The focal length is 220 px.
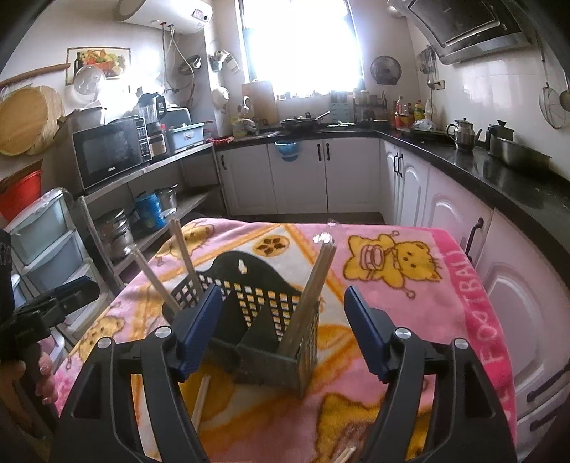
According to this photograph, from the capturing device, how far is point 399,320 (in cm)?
28.9

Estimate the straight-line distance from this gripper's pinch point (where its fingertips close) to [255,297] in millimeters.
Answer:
131

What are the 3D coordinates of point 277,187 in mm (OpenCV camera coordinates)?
(-42, -361, 1677)

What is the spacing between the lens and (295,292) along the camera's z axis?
22.3 cm

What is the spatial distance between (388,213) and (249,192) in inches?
42.52

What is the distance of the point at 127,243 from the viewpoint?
2.758 feet

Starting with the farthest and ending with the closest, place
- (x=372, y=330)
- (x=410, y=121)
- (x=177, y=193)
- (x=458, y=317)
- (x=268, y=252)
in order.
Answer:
(x=177, y=193) → (x=410, y=121) → (x=268, y=252) → (x=458, y=317) → (x=372, y=330)

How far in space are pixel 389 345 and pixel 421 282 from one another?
35.6 centimetres

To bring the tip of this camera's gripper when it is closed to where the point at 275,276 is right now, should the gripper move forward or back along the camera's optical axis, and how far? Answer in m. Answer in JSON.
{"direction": "forward", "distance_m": 0.093}

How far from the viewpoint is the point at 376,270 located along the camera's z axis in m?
0.398

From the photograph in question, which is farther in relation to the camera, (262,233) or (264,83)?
(264,83)

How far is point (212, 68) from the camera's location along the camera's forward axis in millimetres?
1526

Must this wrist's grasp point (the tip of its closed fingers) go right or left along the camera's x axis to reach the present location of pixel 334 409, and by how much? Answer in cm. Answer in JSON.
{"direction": "right", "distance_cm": 6.0}

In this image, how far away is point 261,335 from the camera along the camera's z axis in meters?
0.226

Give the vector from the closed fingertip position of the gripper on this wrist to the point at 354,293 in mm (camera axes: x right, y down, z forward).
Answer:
(36, -6, -24)

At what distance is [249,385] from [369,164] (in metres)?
1.533

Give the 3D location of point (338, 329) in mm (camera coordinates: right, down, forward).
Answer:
(83, 144, 300)

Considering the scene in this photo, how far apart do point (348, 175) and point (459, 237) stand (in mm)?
1139

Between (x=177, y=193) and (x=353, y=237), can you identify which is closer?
(x=353, y=237)

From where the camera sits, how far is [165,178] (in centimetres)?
156.4

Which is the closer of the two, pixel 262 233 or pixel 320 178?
pixel 262 233

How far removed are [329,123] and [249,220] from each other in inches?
43.41

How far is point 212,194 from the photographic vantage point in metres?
1.687

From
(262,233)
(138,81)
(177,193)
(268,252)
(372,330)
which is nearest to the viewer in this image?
(372,330)

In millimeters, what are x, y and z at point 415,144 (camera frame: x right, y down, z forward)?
(528, -357, 702)

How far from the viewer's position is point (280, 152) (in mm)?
1432

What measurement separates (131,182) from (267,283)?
1475 mm
